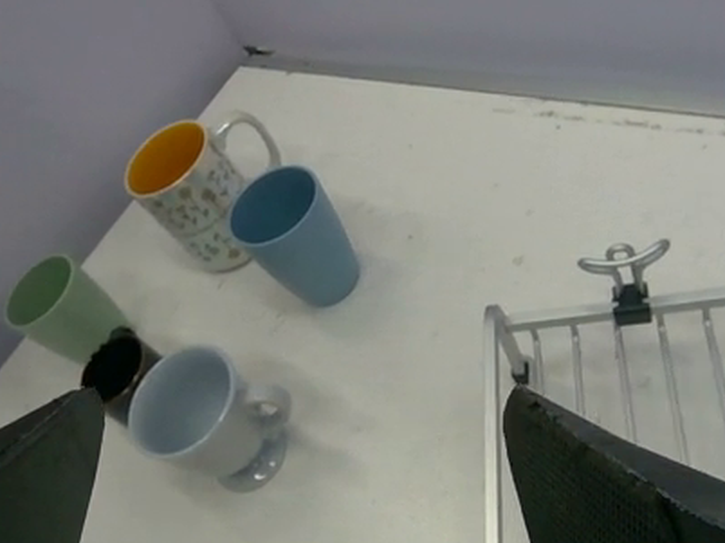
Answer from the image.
Would a gripper moving from the light blue cup at (x=323, y=260) to the pale green cup at (x=60, y=309) need to go leftward in the frame? Yes
If the light blue cup at (x=323, y=260) rolls and bumps the dark cup at (x=119, y=363), does the dark cup at (x=119, y=363) get pushed right or left as the camera sees it? Left
If this photo were flipped upside down, would the light blue cup at (x=323, y=260) appear below the dark cup at (x=119, y=363)? Yes
